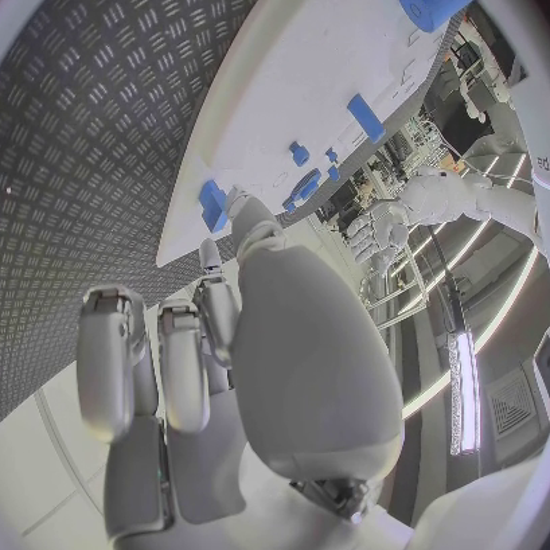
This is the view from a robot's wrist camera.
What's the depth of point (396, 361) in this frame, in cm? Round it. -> 219
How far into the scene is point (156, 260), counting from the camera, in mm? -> 148
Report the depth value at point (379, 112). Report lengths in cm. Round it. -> 23
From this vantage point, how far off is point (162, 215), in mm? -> 110
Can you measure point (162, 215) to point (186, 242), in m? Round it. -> 0.06
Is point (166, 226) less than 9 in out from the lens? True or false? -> True.
